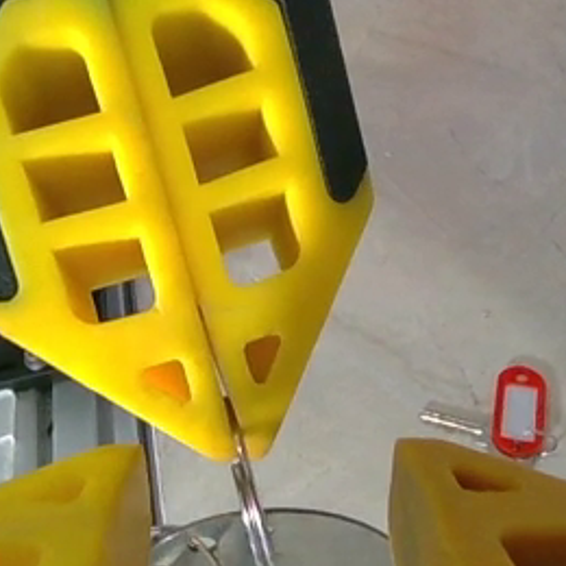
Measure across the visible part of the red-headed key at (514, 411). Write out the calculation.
Real span ≈ 2.4 cm
Opposite edges: (492, 410), (546, 414)
Span in the image = √((546 - 492)² + (414 - 410)²) = 54 px
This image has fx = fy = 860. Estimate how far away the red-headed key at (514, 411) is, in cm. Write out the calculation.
Depth = focal length × real span / span in the image = 860 × 2.4 / 54 = 38.2 cm
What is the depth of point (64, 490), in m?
0.081
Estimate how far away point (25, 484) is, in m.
0.081
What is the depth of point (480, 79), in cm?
58.9
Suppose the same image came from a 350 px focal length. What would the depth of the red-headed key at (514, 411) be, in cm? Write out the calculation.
Depth = focal length × real span / span in the image = 350 × 2.4 / 54 = 15.6 cm
